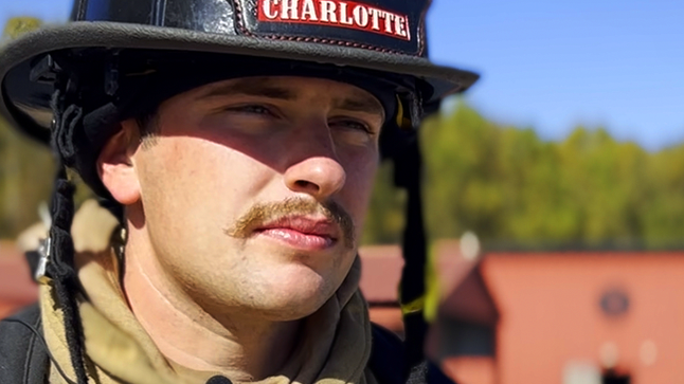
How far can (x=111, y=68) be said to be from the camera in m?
1.90

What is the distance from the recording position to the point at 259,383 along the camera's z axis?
1.91m

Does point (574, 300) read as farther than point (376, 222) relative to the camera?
No

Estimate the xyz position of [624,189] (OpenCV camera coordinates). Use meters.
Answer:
(14.50, -0.11, 60.07)

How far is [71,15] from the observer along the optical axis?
211cm

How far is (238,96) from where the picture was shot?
1849 mm

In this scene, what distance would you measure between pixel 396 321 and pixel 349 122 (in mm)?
1587

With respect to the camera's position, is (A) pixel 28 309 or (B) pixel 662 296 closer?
(A) pixel 28 309

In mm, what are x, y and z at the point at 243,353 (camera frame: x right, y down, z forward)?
(-164, 270, 1981)

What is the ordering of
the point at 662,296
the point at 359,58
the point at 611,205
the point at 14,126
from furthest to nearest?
the point at 611,205
the point at 662,296
the point at 14,126
the point at 359,58

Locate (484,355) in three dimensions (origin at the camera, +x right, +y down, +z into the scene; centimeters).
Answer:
(347, 400, 2870)

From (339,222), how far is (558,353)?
92.7 ft

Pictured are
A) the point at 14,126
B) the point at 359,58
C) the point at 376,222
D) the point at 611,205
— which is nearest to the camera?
the point at 359,58

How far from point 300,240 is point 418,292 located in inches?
21.9

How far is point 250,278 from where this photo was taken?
1.84 metres

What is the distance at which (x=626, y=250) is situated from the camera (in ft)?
96.2

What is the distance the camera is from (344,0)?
1.85 meters

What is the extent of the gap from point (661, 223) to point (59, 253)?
58.3 meters

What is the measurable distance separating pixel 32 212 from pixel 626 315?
25.5 meters

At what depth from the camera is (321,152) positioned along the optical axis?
6.09 feet

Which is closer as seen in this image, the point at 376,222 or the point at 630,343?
the point at 630,343

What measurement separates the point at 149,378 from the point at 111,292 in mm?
194

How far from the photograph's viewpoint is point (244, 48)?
5.77 ft
